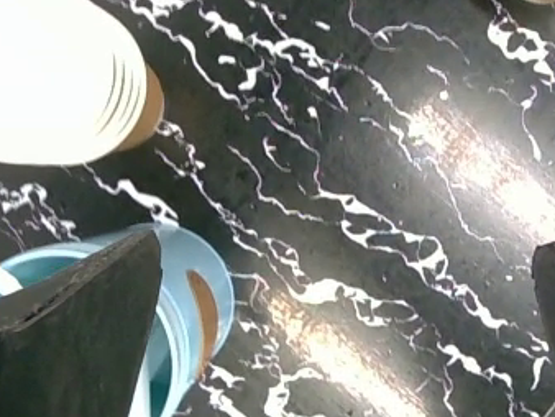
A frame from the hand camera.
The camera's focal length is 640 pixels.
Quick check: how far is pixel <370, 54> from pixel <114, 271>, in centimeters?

34.1

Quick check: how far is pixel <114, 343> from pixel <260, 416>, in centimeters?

34.4

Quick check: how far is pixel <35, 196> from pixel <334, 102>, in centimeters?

21.2

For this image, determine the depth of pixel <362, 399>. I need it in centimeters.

44.1

